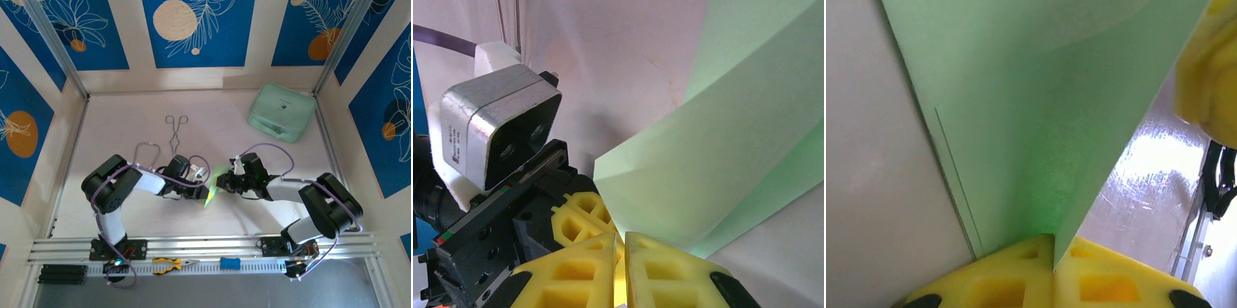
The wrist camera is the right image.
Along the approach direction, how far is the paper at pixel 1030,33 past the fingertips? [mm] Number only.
9
